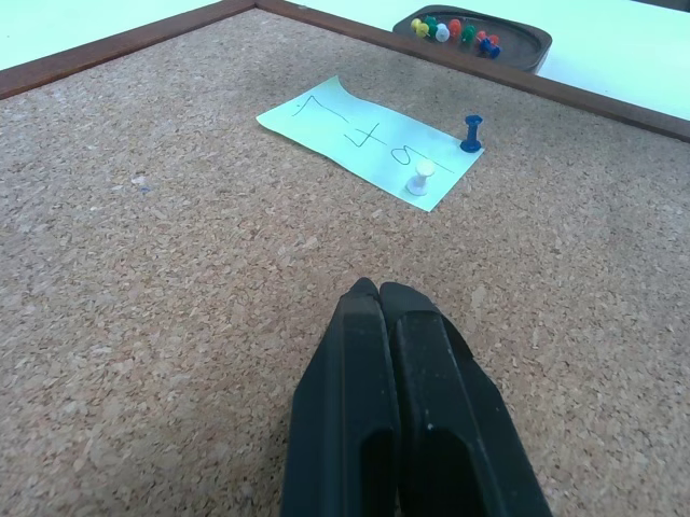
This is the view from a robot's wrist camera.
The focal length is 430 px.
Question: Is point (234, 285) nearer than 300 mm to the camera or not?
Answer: Yes.

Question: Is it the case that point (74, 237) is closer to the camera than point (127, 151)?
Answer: Yes.

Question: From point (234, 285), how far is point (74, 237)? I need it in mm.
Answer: ~48 mm.

